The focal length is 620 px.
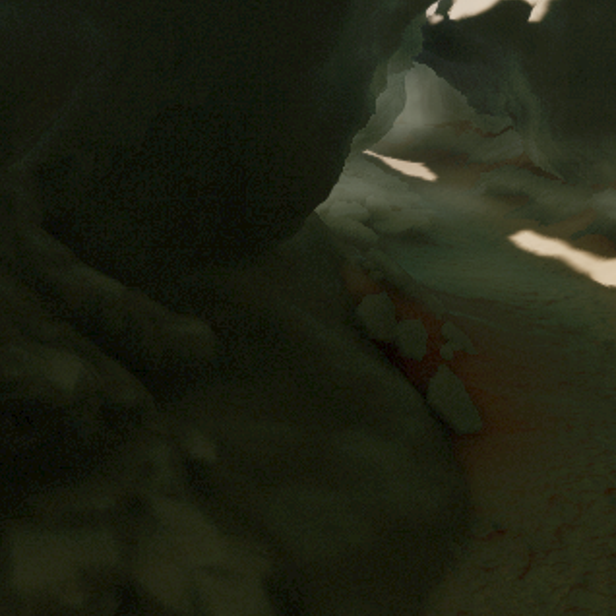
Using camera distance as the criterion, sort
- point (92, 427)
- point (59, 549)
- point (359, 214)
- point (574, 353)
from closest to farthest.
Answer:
point (59, 549) < point (92, 427) < point (574, 353) < point (359, 214)

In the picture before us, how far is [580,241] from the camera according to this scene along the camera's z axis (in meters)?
25.7

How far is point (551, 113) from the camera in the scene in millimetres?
28713

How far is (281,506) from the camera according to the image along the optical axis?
34.1ft

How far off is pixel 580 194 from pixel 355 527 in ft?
76.9

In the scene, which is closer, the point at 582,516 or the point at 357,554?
the point at 357,554

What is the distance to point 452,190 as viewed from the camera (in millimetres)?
36025

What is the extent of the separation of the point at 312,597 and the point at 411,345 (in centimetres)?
602

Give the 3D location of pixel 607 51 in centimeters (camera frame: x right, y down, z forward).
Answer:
(1155, -1027, 2552)

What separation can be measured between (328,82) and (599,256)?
15009 mm

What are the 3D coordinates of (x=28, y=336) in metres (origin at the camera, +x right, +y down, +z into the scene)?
(-4.18, 0.42, 8.83)

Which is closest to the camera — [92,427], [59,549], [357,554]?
[59,549]

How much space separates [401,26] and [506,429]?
37.2 ft

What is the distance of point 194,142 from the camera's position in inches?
467

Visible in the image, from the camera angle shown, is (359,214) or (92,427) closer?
(92,427)

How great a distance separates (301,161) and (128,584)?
8.15 meters

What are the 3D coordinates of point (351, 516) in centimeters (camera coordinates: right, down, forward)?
(56, 319, 1077)

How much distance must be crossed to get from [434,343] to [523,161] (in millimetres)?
25213

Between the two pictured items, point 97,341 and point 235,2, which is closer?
point 97,341

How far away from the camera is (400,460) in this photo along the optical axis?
11853 millimetres

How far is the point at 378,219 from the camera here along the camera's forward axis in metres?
24.3

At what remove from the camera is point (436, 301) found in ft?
53.2

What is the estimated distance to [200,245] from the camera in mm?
12582
